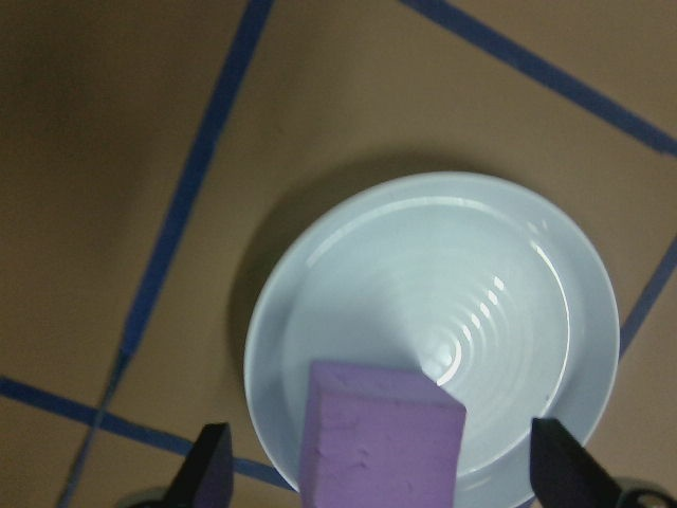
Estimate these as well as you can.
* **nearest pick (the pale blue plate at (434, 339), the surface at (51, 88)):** the surface at (51, 88)
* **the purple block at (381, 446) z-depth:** 0.200 m
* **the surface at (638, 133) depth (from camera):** 0.242 m
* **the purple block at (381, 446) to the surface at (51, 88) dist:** 0.205 m
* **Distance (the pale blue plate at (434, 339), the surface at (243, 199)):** 0.119 m
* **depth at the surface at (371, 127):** 0.226 m
